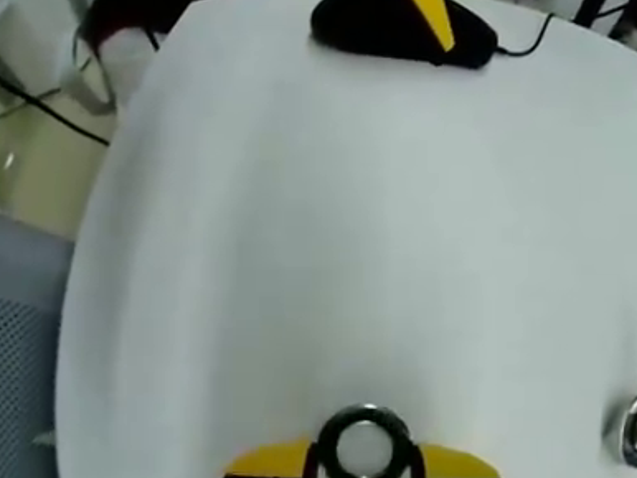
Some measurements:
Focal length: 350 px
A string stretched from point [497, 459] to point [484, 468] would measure 4.7 cm.
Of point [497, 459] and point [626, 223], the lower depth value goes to point [497, 459].
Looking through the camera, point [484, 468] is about 7.2 cm away.
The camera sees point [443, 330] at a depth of 12.7 cm.
